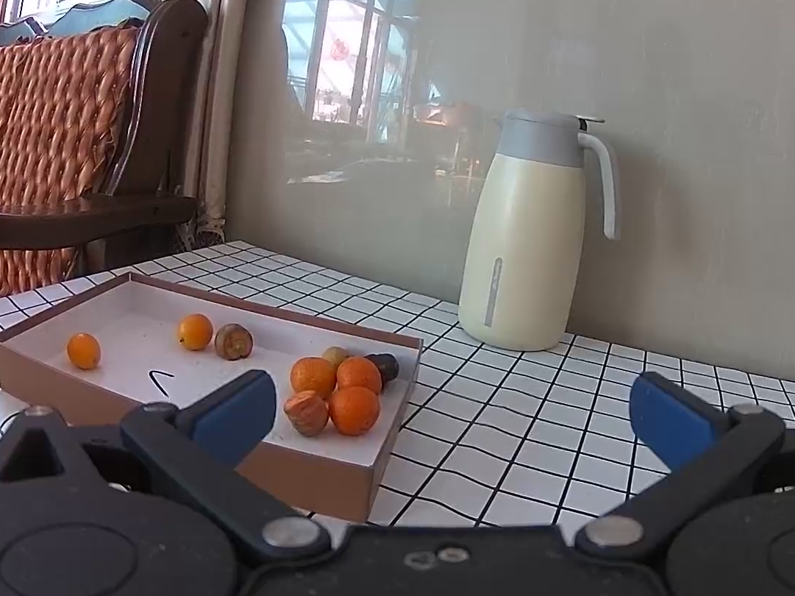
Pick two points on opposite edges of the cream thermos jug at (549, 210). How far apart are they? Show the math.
True size: about 27.2 cm
Edges: (515, 349), (573, 116)
Apparent size = sqrt((573 - 515)^2 + (349 - 116)^2) = 240 px
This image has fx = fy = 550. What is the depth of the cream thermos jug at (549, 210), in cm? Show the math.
Distance from the camera = focal length * true size / apparent size = 550 * 27.2 / 240 = 62.3 cm
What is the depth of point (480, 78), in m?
0.747
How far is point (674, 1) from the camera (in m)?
0.633
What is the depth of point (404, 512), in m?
0.334
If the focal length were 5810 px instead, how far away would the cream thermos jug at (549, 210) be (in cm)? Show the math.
Distance from the camera = focal length * true size / apparent size = 5810 * 27.2 / 240 = 658.5 cm
